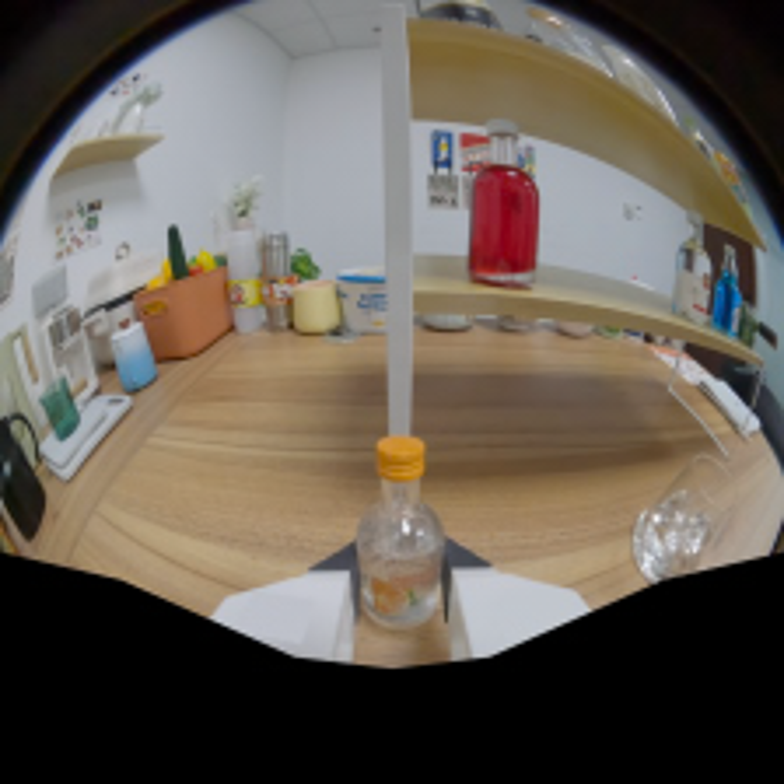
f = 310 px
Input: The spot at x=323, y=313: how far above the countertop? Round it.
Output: 4 cm
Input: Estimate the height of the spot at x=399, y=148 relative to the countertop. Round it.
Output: 22 cm
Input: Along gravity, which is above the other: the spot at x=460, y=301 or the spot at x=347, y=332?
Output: the spot at x=460, y=301
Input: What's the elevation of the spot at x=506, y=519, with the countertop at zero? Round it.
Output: 0 cm
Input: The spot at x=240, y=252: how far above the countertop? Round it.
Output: 17 cm
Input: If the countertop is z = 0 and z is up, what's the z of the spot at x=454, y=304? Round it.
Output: 15 cm
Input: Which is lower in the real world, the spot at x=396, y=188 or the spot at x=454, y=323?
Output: the spot at x=454, y=323
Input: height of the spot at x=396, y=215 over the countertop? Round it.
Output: 19 cm
